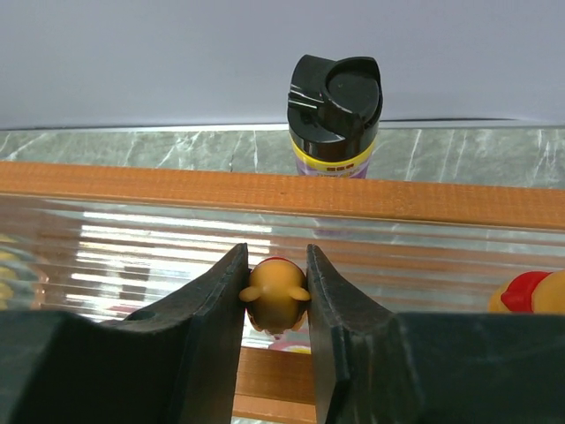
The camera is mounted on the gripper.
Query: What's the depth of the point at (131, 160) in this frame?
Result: Approximately 53 cm
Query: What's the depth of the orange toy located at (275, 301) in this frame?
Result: Approximately 12 cm
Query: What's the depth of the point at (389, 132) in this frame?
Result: Approximately 50 cm
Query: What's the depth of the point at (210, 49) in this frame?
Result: Approximately 39 cm
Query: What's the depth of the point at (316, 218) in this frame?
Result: Approximately 18 cm
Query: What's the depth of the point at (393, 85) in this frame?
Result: Approximately 44 cm
